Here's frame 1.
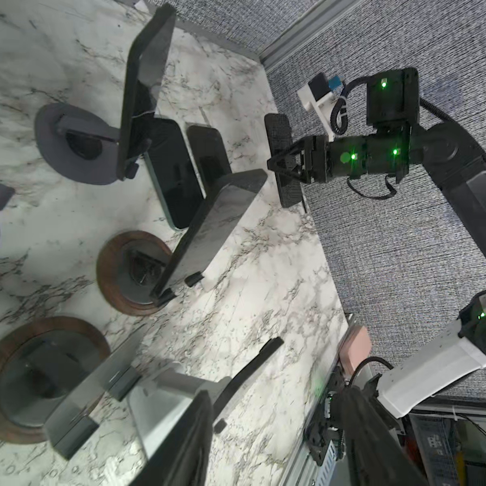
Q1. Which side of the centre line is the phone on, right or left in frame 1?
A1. left

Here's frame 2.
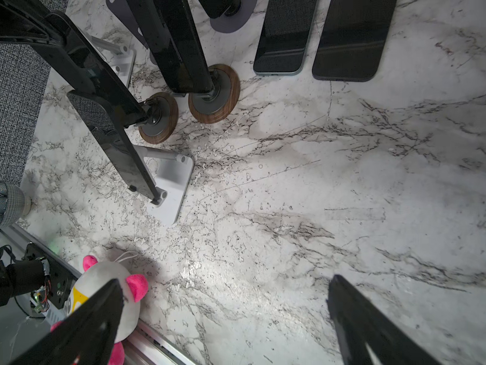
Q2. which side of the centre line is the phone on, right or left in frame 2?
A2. right

